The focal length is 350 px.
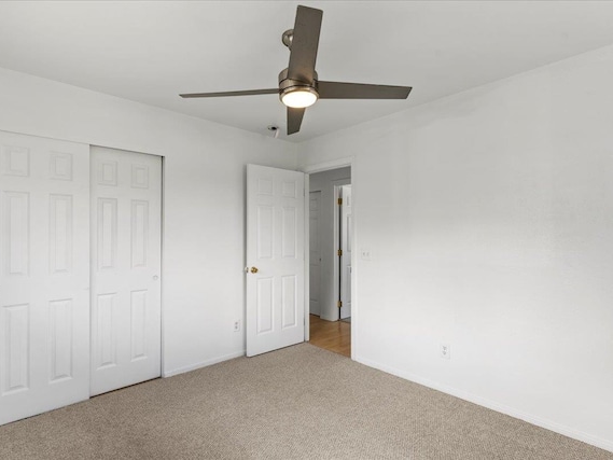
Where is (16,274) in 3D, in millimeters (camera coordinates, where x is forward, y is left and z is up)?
(2529, 2063, -315)

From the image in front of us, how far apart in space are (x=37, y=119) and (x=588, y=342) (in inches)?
161

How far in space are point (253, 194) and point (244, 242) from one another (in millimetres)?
547

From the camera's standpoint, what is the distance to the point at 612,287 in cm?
213

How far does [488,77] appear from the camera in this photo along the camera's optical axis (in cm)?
258

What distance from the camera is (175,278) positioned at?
335 centimetres

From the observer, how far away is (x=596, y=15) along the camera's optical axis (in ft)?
6.08

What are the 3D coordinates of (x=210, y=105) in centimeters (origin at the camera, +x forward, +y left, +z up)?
(317, 86, 113)

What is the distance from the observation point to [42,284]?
263 centimetres

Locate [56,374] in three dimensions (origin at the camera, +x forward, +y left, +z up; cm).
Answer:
(269, 189, -110)

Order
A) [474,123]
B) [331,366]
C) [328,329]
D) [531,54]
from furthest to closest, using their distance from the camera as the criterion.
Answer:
[328,329]
[331,366]
[474,123]
[531,54]

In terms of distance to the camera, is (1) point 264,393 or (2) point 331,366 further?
(2) point 331,366

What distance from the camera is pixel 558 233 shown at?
2341mm

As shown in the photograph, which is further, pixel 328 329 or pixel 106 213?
pixel 328 329

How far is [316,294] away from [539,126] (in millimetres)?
3967

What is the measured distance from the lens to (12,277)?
2512 mm

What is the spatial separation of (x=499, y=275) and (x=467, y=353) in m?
0.70

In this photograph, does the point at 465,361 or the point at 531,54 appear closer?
the point at 531,54

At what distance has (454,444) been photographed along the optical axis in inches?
86.8

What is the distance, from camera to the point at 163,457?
2.10 meters

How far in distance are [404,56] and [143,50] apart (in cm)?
167

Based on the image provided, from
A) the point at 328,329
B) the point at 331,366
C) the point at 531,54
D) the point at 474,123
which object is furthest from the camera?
the point at 328,329

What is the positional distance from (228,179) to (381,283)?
6.33 ft
